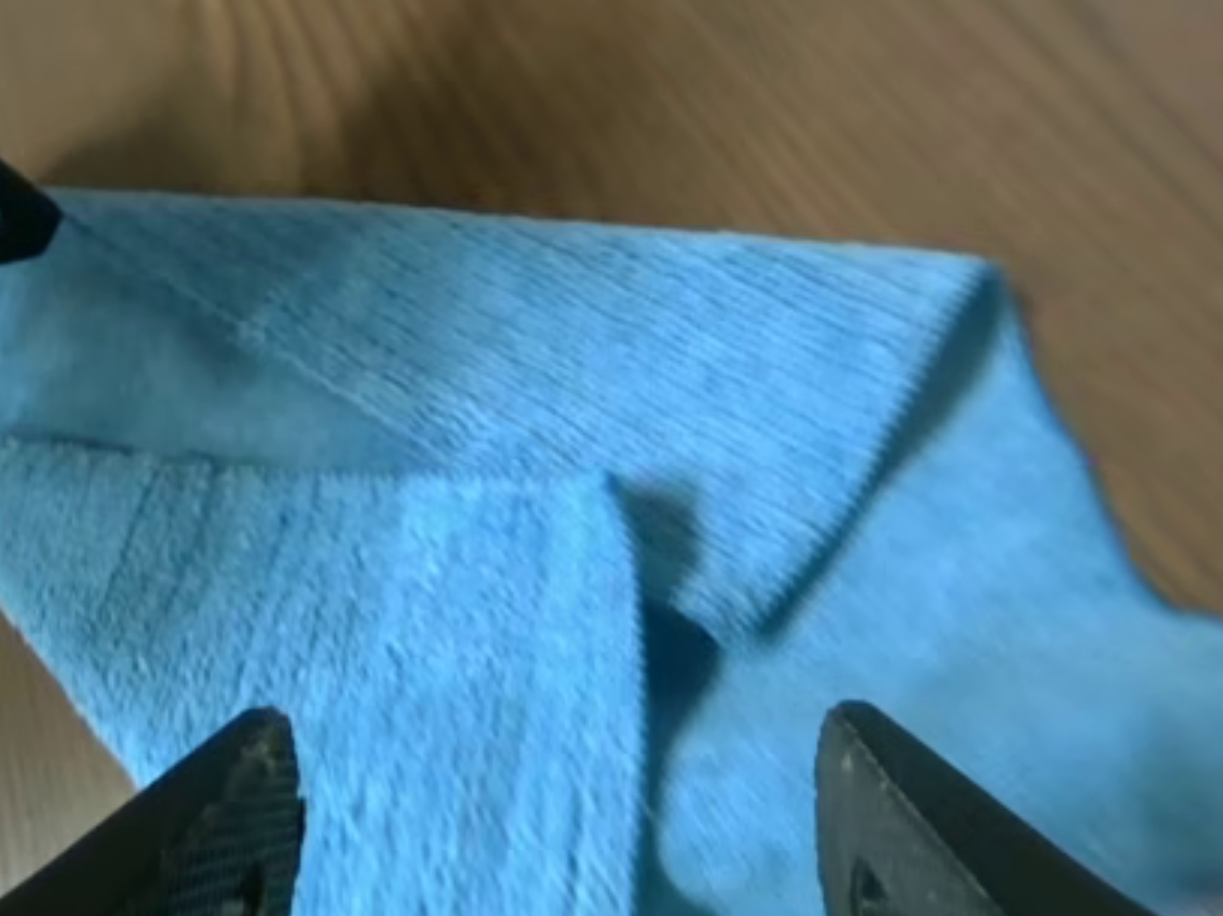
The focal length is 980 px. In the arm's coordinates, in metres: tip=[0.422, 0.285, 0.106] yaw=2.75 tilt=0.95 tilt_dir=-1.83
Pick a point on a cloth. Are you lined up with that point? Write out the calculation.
Cloth: pixel (548, 500)
Going straight down, the gripper lands at: (635, 865)
Gap right in the image: about -0.019 m
Gap up in the image: about 0.077 m
Image right, in the arm's axes = (cos(yaw), sin(yaw)) = (cos(2.75), sin(2.75)) = (-0.924, 0.382)
Image up, in the arm's axes = (-sin(yaw), cos(yaw)) = (-0.382, -0.924)
Move = gap right * image right + gap up * image up = -0.019 * (-0.924, 0.382) + 0.077 * (-0.382, -0.924) = (-0.012, -0.078) m
Target = tip + move = (0.422, 0.285) + (-0.012, -0.078) = (0.410, 0.207) m
Length of the move = sqrt((-0.012)^2 + (-0.078)^2) = 0.079 m
Lined up (within 0.02 m)? 0.079 >= 0.02, so no
